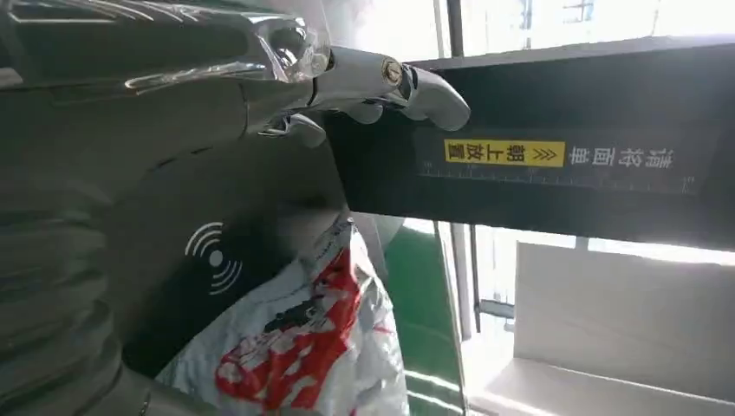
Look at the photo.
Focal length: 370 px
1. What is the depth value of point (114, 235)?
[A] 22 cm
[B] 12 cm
A
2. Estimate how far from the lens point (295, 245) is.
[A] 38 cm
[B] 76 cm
A
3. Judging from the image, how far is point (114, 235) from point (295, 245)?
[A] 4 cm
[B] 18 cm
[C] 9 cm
B
